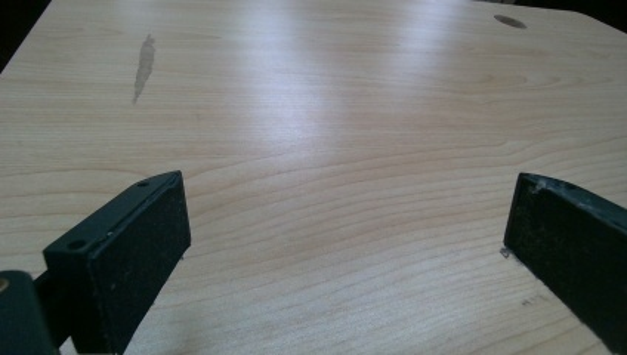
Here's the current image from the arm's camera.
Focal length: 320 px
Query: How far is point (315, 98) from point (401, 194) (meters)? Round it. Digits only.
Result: 0.09
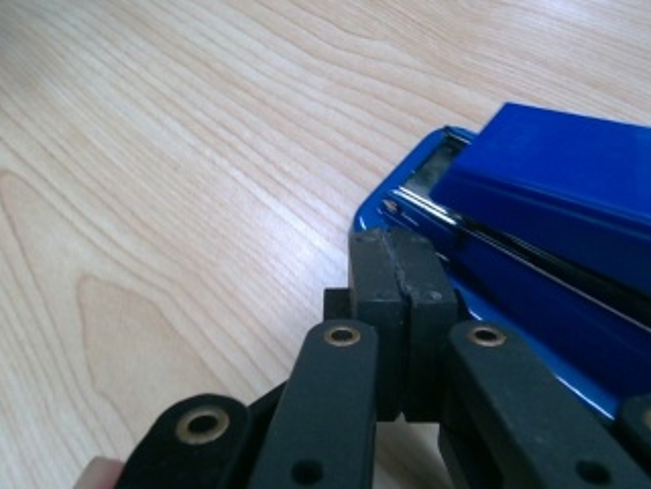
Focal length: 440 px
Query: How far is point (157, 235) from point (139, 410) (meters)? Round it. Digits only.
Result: 0.05
